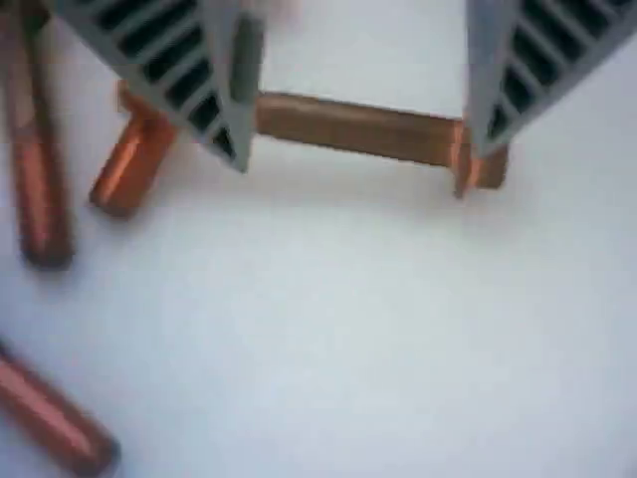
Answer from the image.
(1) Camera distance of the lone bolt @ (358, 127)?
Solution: 14.7 cm
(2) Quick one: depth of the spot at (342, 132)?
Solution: 14.8 cm
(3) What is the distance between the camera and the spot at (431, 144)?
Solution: 14.8 cm
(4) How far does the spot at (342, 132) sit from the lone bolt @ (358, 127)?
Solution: 0.5 cm
